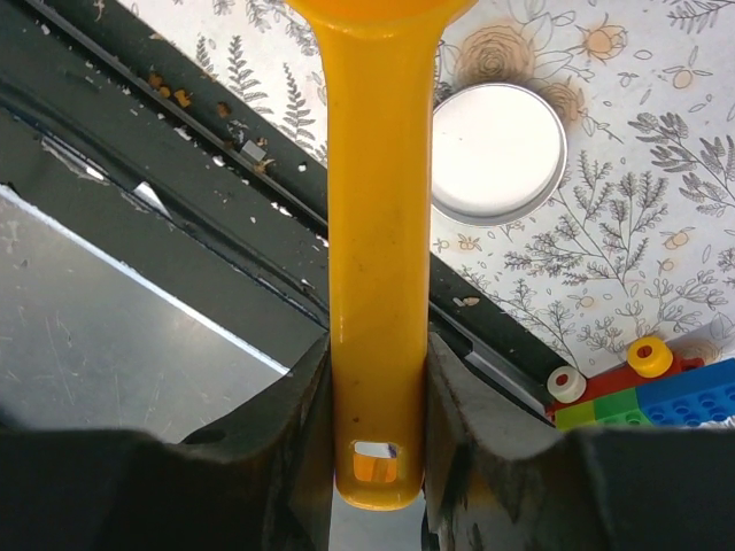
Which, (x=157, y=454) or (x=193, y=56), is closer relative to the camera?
(x=157, y=454)

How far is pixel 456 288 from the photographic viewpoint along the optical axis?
0.363m

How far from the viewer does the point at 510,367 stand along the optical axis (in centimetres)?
39.7

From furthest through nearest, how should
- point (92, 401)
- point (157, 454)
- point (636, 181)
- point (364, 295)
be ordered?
point (92, 401) > point (636, 181) > point (364, 295) > point (157, 454)

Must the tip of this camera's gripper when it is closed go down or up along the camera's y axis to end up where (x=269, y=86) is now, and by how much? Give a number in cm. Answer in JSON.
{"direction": "up", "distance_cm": 12.7}

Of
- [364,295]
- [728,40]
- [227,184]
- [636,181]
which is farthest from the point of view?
[227,184]

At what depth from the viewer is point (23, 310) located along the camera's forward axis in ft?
1.350

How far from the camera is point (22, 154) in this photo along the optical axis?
1.069 feet

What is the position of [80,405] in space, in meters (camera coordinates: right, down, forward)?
(-0.273, 0.124, 0.477)

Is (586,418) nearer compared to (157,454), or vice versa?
(157,454)

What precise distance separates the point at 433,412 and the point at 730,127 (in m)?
0.269

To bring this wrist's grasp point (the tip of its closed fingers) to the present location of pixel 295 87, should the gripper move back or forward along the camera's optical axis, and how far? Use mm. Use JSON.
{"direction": "forward", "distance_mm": 134}

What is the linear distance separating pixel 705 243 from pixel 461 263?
0.153 m

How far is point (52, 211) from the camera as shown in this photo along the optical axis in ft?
1.146

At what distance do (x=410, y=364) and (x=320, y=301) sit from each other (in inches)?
10.30

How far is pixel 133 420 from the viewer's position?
0.480 m

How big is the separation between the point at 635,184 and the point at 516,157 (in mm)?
73

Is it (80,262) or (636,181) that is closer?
(636,181)

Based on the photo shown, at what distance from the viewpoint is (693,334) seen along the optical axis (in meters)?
0.343

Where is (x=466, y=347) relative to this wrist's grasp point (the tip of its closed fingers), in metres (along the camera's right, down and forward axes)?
(0.072, 0.035, 0.227)

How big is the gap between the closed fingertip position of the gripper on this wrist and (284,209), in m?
0.199

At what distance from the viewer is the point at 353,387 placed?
11.3 cm

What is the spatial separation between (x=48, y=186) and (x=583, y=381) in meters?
0.407

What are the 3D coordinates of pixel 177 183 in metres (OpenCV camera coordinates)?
(-0.124, -0.060, 0.328)

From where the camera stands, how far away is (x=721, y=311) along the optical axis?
0.330 meters

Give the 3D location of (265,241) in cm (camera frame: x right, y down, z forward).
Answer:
(-6.9, -2.3, 34.4)

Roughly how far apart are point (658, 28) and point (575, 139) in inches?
2.53
